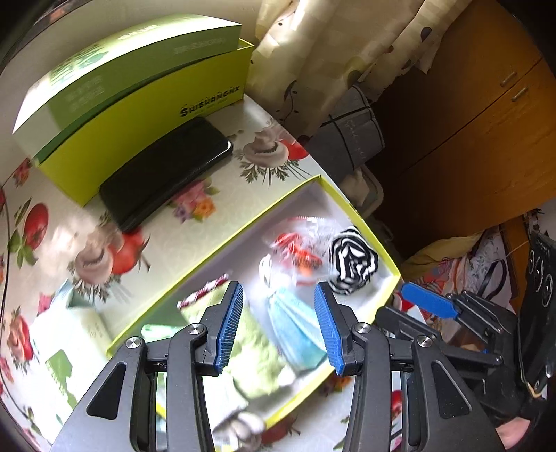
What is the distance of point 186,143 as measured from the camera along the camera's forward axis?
222 mm

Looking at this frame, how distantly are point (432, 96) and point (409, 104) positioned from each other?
0.347 ft

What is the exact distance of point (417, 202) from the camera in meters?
0.79

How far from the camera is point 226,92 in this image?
236mm

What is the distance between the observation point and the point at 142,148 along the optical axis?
205 mm

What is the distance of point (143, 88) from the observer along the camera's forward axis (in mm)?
136

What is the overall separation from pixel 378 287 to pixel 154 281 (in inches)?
9.81

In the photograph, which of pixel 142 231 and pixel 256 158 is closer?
pixel 142 231

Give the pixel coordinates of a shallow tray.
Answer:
[351,205]

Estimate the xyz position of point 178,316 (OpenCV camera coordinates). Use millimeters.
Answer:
(-85, 72, 162)

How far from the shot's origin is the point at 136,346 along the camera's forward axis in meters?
0.06

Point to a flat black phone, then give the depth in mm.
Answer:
(167,170), 208 mm

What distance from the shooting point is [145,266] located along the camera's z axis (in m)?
0.18

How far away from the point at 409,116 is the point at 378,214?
529mm

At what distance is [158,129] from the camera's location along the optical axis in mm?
201

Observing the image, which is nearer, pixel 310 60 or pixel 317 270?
pixel 317 270

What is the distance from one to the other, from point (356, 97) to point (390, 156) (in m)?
0.36

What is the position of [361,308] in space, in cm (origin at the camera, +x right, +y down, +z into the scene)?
(9.8, 8.7, 22.3)

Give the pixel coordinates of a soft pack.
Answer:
(66, 344)

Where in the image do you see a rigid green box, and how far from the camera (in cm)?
[139,101], 14.6 cm

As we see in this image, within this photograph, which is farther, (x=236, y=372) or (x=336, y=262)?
(x=336, y=262)
